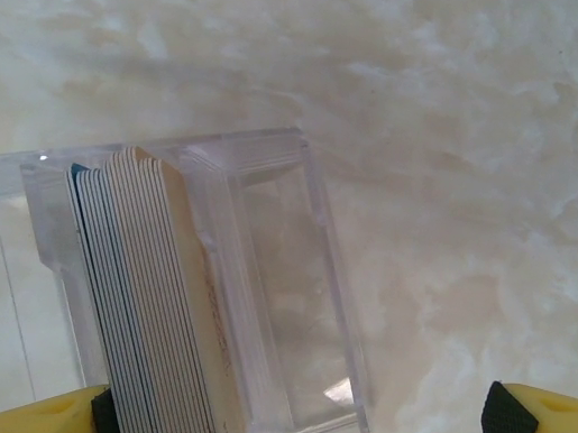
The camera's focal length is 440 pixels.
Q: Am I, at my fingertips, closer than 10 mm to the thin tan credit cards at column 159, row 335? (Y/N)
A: N
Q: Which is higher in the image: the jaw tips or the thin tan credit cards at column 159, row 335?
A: the thin tan credit cards at column 159, row 335
